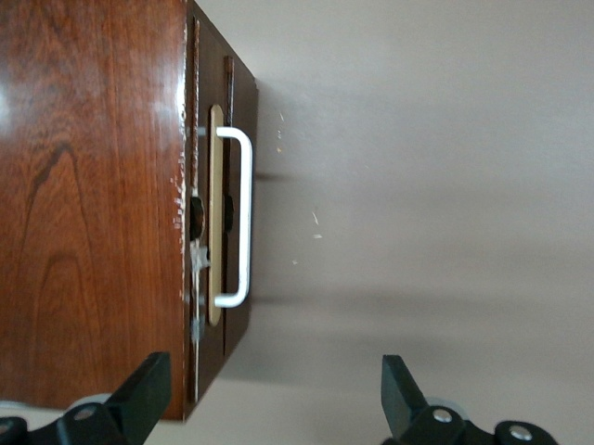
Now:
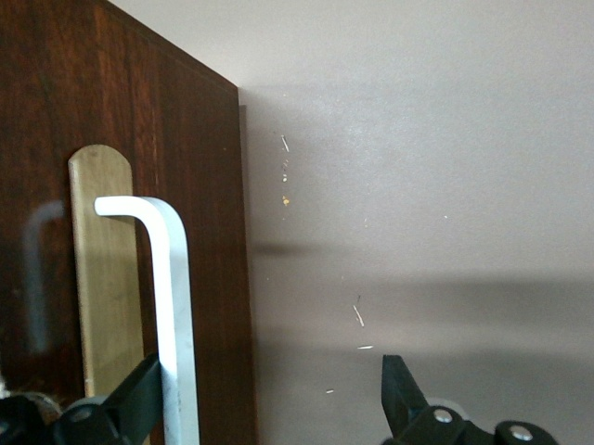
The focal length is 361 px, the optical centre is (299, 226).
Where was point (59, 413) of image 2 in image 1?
on the gripper
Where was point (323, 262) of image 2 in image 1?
[297, 187]
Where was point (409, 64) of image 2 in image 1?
[356, 82]
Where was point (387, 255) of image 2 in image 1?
[334, 185]
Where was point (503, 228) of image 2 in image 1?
[393, 175]
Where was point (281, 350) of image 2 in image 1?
[267, 239]
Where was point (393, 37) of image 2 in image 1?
[348, 65]
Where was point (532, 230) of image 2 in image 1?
[406, 177]
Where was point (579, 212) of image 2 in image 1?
[428, 169]
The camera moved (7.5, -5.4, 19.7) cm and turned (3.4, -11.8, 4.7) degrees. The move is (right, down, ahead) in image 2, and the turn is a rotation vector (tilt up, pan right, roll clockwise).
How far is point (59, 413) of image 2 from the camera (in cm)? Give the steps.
In image 1: it moves with the camera, so can't triangulate
Estimated depth ≈ 12.7 cm
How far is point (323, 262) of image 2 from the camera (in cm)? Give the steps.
In image 1: (297, 187)
Lens distortion: small
Corrected for the turn = (297, 187) rotated by (-3.4, 11.8, -4.7) degrees = (370, 205)
Disparity in y = 205 - 262 = -57 px
Pixels from centre = 205 - 226 = -21 px
Depth = (focal length · move down - pixels from centre · move ahead) / disparity = (361 · (-5.4) - (-21) · 19.7) / (-57) = (-1949.4 - (-413.7)) / (-57) = -1535.7 / (-57) = 26.9 cm
